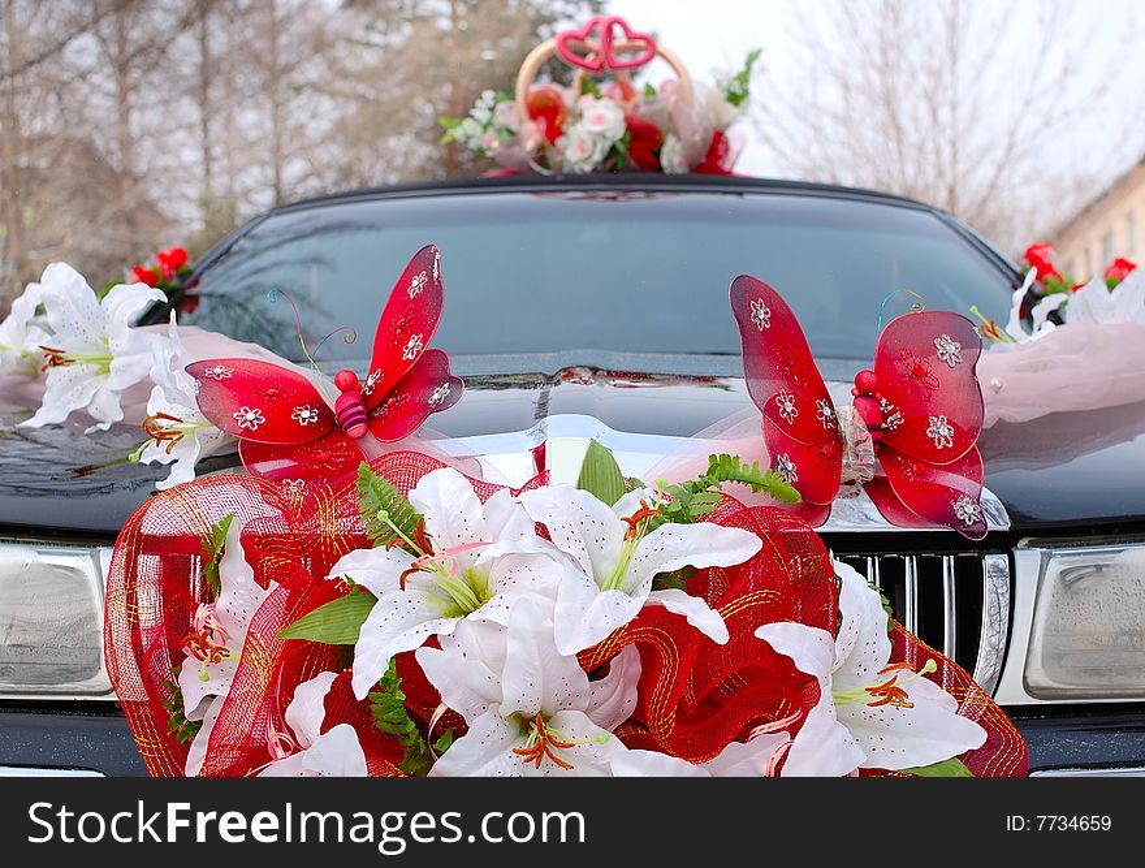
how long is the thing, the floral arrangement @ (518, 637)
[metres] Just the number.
0.78
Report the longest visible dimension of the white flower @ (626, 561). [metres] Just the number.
0.19
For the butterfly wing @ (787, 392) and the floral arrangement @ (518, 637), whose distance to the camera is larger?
butterfly wing
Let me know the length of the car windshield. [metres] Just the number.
1.18
